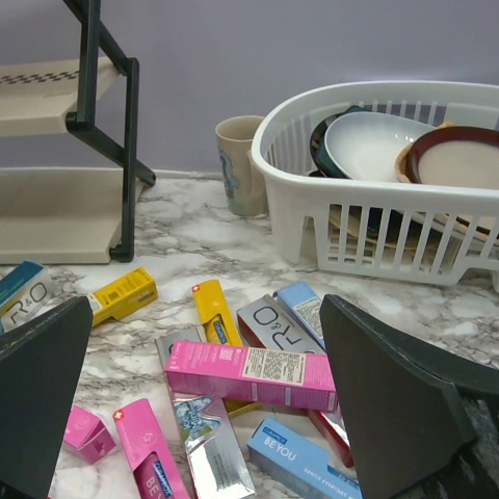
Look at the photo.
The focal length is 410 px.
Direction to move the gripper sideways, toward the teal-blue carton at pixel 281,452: right.
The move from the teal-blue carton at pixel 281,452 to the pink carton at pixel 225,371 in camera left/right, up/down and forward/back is 4.8 centimeters to the left, 6.2 centimeters up and 2.6 centimeters forward.
